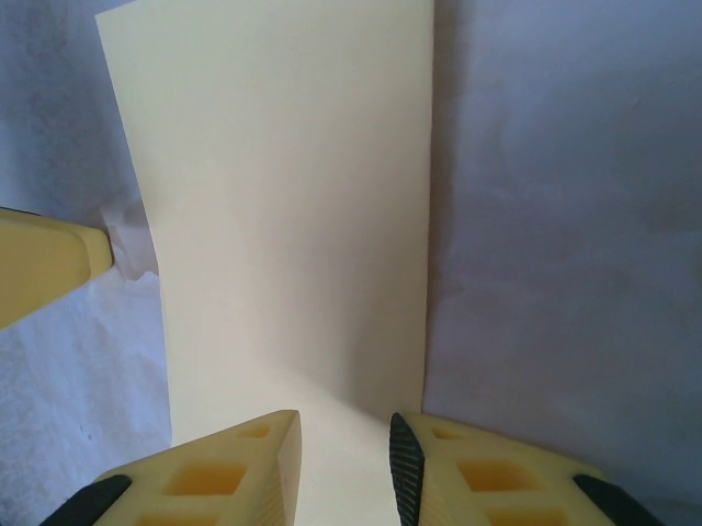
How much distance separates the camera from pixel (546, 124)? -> Depth: 6.4 centimeters.
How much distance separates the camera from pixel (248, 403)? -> Depth: 12.4 centimeters.
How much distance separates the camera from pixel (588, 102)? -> Depth: 6.0 centimeters.
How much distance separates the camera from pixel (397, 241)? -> Depth: 8.3 centimeters.
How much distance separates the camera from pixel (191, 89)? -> Depth: 11.2 centimeters.
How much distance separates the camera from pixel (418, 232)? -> Depth: 8.0 centimeters.
